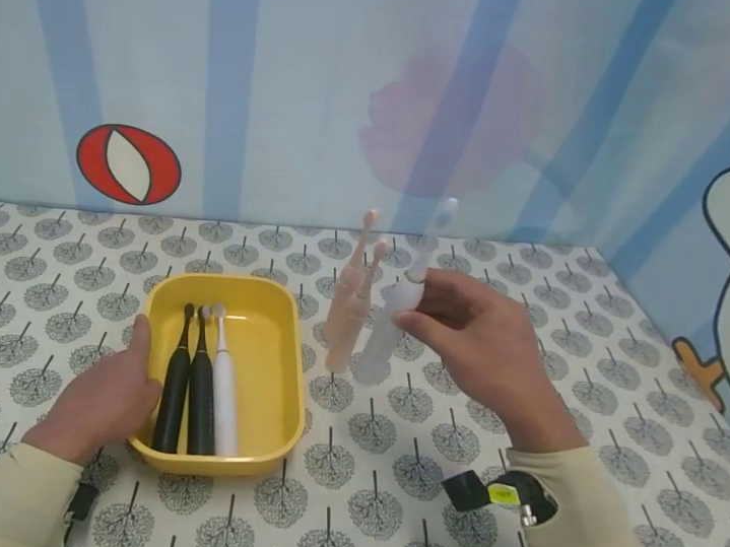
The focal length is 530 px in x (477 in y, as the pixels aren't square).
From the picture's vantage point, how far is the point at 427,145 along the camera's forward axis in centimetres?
72.7

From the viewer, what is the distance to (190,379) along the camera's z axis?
0.521m

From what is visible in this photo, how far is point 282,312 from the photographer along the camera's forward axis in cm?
62.2

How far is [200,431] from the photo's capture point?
18.90 inches

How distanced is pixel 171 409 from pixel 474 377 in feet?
0.947

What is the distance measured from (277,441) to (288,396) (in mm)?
57

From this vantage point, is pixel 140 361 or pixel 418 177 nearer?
pixel 140 361

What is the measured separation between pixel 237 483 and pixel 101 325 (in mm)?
254

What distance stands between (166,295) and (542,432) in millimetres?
394

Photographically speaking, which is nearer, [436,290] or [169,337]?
[436,290]

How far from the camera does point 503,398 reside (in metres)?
0.395

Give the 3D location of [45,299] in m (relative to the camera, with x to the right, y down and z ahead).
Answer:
(-0.377, 0.035, 0.567)

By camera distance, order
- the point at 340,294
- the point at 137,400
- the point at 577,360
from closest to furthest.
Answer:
the point at 137,400 → the point at 340,294 → the point at 577,360

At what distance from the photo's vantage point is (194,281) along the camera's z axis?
1.938 ft

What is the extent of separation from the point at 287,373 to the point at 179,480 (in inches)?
6.48

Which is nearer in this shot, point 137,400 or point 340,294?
point 137,400

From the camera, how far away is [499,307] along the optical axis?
0.400 metres

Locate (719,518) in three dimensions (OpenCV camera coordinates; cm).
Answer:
(34.0, 26.6, 58.3)

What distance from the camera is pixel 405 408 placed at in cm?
58.6

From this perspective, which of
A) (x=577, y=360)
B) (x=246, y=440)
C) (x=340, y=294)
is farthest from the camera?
(x=577, y=360)

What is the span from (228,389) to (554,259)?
57.0 cm

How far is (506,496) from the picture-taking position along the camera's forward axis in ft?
1.253

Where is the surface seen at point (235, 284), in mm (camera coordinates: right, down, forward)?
(-155, 15, 614)
